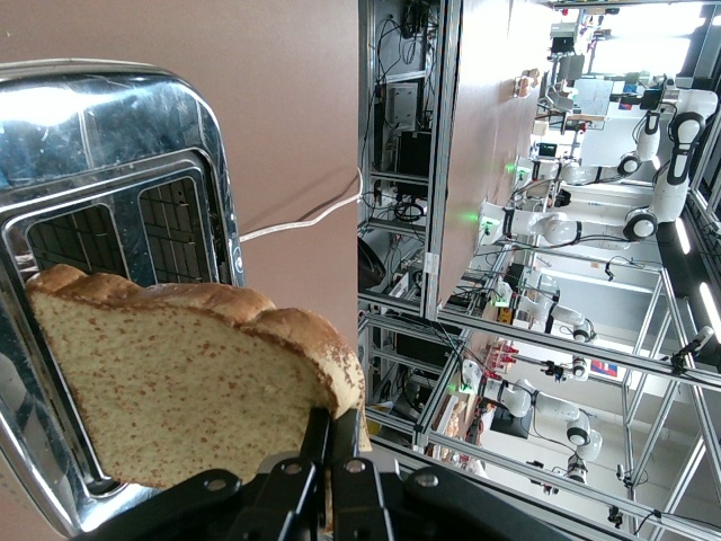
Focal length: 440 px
pixel of the brown speckled bread slice ... (180, 378)
foreground pick, the point at (264, 263) vs the point at (70, 463) ... point at (70, 463)
extra camera distance the chrome-topped cream toaster @ (107, 224) compared to the point at (225, 520) (inches) ... 3.8
